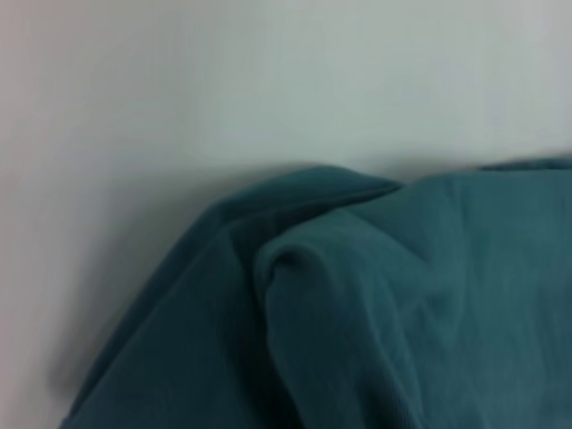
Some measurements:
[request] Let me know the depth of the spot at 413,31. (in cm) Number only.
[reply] 29.1
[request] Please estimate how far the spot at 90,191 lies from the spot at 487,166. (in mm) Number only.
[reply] 230
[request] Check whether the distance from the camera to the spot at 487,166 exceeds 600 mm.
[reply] no
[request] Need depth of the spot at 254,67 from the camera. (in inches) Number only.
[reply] 8.4
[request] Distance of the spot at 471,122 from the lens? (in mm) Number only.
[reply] 329
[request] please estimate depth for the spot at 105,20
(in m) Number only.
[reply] 0.172
